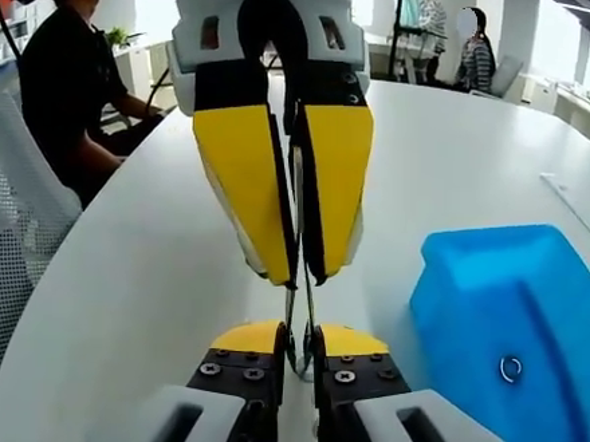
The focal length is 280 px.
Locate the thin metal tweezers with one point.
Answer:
(309, 300)

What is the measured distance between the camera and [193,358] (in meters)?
0.136

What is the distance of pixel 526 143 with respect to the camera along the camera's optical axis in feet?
1.273

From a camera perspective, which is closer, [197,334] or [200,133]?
[200,133]

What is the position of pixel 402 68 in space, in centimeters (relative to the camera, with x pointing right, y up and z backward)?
(87.7, 122.1, -193.9)

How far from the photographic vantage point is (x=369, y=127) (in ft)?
0.248

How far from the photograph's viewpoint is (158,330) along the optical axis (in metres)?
0.146

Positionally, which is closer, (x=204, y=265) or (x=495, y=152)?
(x=204, y=265)

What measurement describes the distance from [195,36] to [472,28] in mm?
2247

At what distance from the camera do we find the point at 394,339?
146 mm

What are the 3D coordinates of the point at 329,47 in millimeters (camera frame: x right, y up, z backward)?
(12, 62, -88)

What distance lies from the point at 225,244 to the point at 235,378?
140 millimetres

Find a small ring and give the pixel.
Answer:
(511, 369)

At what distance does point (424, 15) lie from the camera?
1386 mm

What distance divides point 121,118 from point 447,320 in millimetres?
1115

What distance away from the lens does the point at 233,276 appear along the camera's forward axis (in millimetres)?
182

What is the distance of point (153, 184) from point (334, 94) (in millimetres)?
242

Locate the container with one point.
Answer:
(541,403)

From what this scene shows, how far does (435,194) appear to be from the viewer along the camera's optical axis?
0.256 m

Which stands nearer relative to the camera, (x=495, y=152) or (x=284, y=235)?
(x=284, y=235)
